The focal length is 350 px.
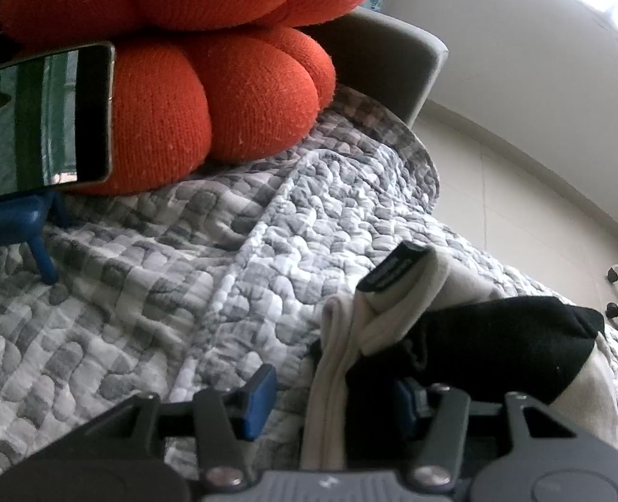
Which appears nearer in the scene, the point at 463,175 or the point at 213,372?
the point at 213,372

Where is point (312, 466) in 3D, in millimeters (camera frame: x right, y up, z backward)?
(0, -83, -118)

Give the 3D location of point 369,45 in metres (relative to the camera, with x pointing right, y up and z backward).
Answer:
(0.071, 0.262, -0.387)

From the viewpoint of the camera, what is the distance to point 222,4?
0.604ft

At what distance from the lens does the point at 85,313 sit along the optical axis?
0.170 meters

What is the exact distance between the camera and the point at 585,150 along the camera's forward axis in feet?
4.890

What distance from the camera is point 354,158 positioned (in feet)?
1.141

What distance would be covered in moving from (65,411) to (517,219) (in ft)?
4.969

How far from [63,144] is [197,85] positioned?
0.111m

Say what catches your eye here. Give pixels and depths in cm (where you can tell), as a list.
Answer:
- garment (333,382): 13.5 cm
- blue stand (6,236)
- phone (34,122)

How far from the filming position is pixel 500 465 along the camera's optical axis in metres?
0.055

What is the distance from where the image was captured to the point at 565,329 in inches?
5.99

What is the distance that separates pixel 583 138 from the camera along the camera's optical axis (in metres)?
1.461

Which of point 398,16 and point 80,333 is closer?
point 80,333

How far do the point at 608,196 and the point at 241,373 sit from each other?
7.630 feet

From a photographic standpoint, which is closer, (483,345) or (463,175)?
(483,345)

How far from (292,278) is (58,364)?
5.62 inches

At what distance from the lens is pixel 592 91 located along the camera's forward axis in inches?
50.97
